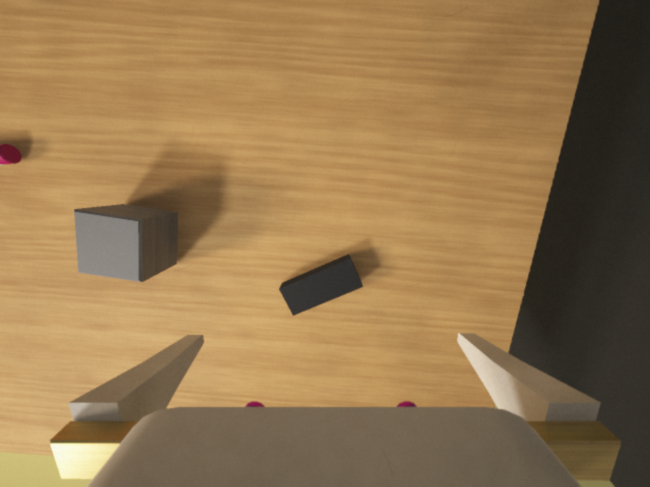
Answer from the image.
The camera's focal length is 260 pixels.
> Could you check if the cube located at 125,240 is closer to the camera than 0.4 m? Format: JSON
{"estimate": true}
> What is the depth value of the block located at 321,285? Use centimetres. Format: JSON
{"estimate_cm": 22.0}
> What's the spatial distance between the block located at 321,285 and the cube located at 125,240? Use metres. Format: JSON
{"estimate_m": 0.145}
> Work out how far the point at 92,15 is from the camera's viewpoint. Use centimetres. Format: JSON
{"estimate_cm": 19.2}
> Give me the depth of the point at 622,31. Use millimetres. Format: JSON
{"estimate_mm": 336}
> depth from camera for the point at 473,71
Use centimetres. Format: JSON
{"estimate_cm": 19.5}
